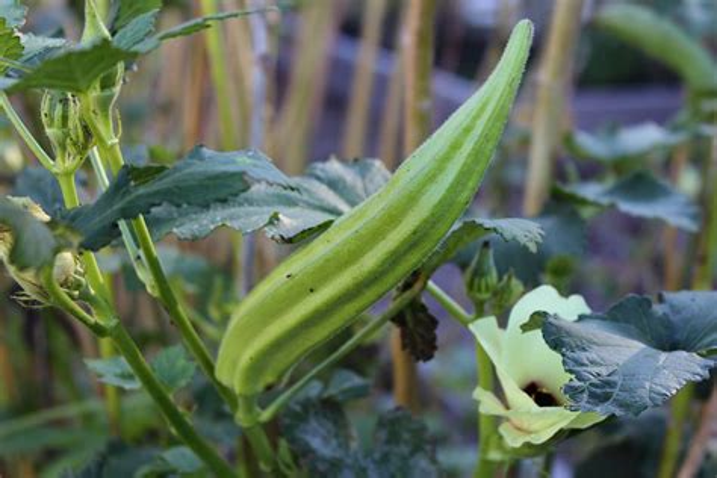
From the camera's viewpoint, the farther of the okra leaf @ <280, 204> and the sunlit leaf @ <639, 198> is the sunlit leaf.
